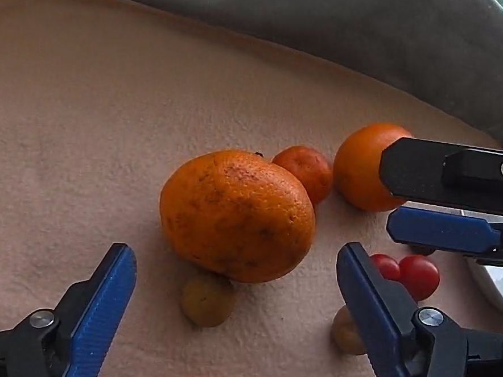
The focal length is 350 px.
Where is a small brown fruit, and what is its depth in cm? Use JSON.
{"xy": [206, 300], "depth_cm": 14.0}
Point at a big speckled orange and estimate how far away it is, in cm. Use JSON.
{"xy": [236, 215], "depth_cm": 13.1}
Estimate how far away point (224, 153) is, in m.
0.149
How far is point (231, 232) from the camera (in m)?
0.132
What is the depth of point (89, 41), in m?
0.245
